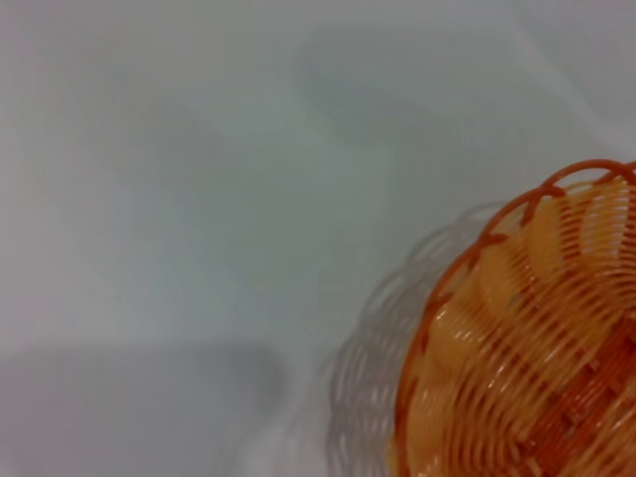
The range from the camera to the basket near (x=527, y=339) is 23.3 cm.
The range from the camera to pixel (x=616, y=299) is 24.2 cm.
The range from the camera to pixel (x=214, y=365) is 22.4 cm.
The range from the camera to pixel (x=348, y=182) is 25.8 cm.
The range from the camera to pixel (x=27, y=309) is 22.3 cm.
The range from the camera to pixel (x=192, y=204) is 24.5 cm.
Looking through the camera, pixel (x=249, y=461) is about 21.3 cm away.
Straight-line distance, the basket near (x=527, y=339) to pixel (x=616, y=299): 4.2 cm.
